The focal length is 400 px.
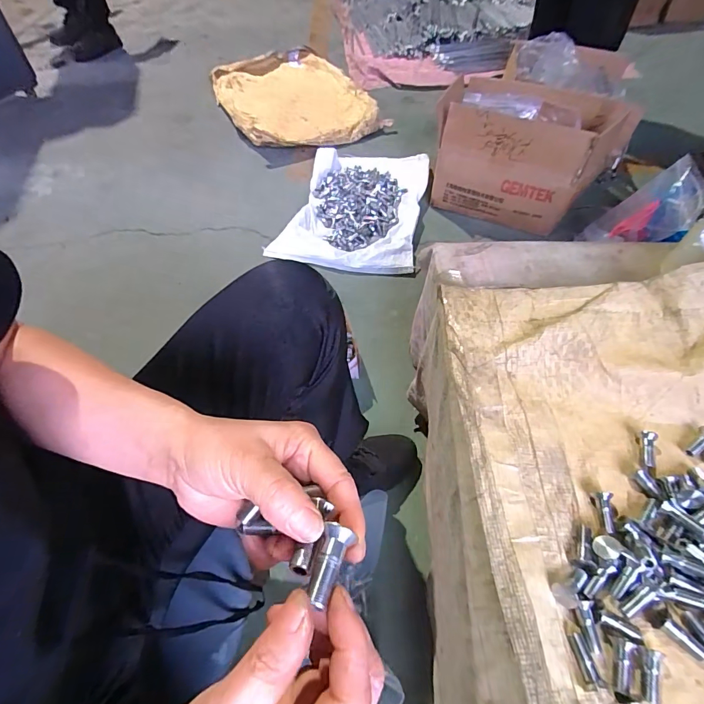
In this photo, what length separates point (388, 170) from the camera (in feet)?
4.137

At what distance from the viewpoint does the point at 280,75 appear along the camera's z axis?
1762mm

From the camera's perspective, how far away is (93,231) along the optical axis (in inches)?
45.08

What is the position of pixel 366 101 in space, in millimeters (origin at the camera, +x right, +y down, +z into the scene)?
(56, -975, 1542)

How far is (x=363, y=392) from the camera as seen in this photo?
2.582 feet

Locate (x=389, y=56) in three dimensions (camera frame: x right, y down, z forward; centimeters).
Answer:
(18.1, -141.6, 189.4)

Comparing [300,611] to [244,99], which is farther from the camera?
[244,99]

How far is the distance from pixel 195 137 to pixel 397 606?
1.600 m

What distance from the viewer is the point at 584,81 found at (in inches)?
44.82

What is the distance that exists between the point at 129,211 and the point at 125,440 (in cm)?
121.1

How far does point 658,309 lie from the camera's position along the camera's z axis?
0.465 m

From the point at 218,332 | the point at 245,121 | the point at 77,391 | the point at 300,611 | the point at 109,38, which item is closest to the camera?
the point at 300,611

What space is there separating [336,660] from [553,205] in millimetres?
1118

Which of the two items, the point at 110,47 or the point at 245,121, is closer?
the point at 245,121

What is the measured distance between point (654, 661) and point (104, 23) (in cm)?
298.2

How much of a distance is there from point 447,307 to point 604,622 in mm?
338

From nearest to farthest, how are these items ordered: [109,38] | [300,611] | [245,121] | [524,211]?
1. [300,611]
2. [524,211]
3. [245,121]
4. [109,38]

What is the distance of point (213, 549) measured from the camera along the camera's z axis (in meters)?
0.473

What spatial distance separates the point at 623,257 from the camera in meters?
0.579

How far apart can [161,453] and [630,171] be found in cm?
161.3

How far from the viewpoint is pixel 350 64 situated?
71.91 inches

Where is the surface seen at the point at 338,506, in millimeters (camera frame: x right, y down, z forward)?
(-7, 83, 211)

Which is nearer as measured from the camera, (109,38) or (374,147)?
(374,147)
